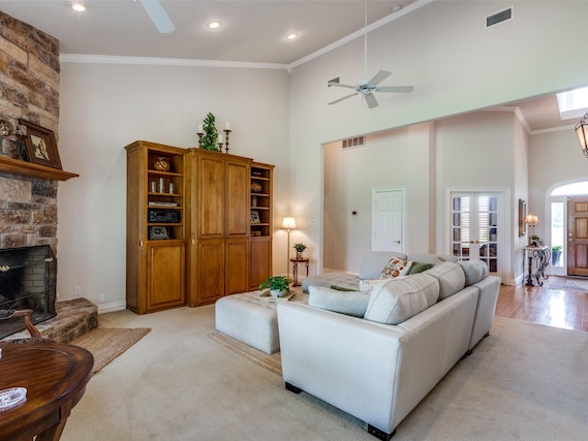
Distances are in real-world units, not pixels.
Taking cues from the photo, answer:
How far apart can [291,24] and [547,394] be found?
508cm

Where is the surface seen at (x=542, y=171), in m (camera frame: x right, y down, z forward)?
(5.93, -1.16, 7.76)

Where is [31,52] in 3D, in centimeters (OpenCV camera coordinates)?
(-296, -190, 357)

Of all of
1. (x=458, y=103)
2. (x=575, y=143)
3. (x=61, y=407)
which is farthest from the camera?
(x=575, y=143)

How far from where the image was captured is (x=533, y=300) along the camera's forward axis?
5412 millimetres

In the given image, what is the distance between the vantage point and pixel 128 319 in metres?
4.11

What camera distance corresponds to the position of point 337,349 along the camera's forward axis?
6.72 feet

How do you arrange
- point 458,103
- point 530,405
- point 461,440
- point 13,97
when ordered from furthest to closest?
point 458,103
point 13,97
point 530,405
point 461,440

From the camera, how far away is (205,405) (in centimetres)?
226

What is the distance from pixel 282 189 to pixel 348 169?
6.47ft

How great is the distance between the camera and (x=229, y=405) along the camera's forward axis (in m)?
2.26

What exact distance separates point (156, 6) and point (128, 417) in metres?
2.81

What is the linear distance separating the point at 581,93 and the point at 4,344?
9.62m

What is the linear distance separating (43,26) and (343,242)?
6.36m

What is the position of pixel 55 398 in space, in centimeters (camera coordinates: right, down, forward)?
(-84, 62, 111)

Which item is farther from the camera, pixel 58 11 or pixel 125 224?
pixel 125 224

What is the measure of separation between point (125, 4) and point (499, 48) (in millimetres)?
4301

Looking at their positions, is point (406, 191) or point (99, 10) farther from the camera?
point (406, 191)

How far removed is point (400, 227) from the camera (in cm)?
678

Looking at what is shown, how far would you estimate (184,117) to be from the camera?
16.9 feet

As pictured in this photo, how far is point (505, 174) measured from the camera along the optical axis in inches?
253

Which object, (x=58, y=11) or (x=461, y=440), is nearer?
(x=461, y=440)

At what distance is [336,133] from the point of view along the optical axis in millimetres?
5633
